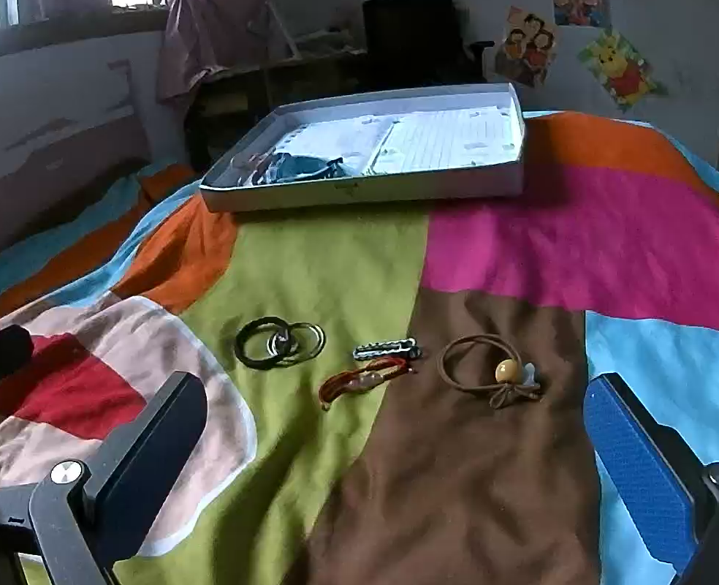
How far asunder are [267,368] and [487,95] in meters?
0.44

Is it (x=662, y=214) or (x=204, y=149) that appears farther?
(x=204, y=149)

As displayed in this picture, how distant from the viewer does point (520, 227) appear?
36.8 centimetres

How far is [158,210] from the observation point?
664mm

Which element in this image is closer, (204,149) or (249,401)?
(249,401)

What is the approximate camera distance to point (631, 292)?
0.31m

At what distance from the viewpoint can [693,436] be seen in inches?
7.63

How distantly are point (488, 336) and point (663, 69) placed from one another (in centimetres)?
216.7

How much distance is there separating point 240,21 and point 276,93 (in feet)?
1.78

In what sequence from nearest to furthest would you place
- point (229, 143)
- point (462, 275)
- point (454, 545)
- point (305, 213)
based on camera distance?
point (454, 545), point (462, 275), point (305, 213), point (229, 143)

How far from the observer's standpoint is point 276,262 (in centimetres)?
45.4

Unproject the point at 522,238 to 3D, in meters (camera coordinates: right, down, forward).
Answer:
(0.138, -0.045, 0.363)

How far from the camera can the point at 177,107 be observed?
4.362 ft

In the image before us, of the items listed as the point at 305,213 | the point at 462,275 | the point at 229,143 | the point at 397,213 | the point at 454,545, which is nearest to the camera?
the point at 454,545

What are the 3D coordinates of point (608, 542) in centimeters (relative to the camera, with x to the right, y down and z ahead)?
(11.1, 12.0, 16.1)

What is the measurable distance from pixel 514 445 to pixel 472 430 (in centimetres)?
2.9

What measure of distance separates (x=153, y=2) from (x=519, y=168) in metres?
1.61

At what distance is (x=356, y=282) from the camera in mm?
407

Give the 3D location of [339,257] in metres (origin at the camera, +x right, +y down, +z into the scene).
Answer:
(-0.019, -0.033, 0.425)

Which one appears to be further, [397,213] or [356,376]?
[397,213]

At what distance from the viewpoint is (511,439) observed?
237 millimetres

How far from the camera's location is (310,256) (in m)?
0.44

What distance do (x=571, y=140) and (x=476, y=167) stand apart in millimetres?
169
